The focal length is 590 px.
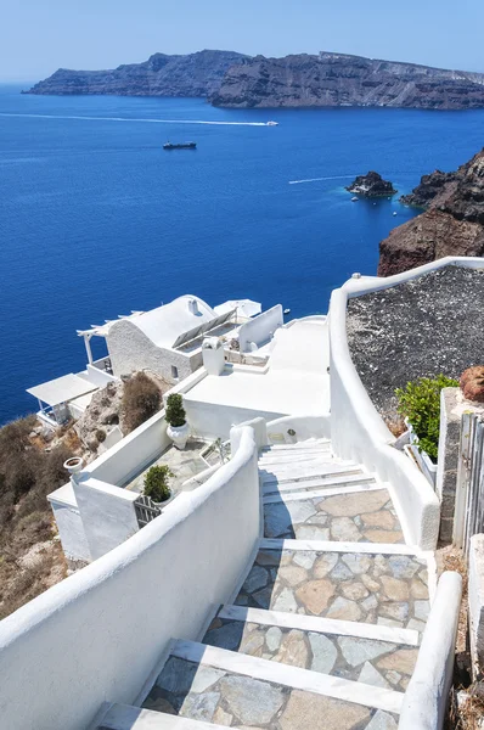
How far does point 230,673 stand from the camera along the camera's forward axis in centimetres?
390

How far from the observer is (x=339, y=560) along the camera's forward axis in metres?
5.27

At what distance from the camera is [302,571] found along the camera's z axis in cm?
523

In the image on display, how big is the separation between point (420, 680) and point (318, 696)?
0.76 metres

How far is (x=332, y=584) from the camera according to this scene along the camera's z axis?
4984mm

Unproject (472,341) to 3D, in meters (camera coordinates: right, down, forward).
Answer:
(3.75, -0.39, 9.54)

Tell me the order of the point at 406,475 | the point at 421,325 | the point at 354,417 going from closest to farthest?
the point at 406,475 < the point at 354,417 < the point at 421,325

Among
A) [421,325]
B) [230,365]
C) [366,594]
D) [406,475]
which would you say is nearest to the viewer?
[366,594]

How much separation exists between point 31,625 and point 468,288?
10309 mm

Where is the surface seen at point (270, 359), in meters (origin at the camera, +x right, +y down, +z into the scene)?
(0.85, -0.16, 17.39)

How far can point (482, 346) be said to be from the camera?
9.38 m

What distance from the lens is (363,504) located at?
6312 mm

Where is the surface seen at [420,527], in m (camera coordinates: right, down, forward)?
(1.59, 1.45, 5.24)

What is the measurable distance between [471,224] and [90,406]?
69.7ft

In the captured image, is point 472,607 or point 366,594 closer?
point 472,607

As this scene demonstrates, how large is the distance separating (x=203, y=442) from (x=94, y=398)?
8.51m

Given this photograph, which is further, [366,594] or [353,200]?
[353,200]

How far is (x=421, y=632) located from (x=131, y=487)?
9.19 meters

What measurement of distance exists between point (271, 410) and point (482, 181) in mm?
28624

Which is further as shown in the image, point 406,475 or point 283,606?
point 406,475

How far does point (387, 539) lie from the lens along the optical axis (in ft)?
18.6

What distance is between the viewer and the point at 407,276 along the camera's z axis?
11930 millimetres

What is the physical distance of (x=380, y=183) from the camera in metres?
72.7
